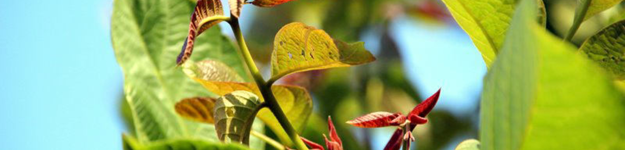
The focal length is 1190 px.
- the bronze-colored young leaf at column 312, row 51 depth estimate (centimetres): 62.4
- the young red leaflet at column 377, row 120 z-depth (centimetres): 61.7
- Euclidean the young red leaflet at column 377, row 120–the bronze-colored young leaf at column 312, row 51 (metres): 0.049
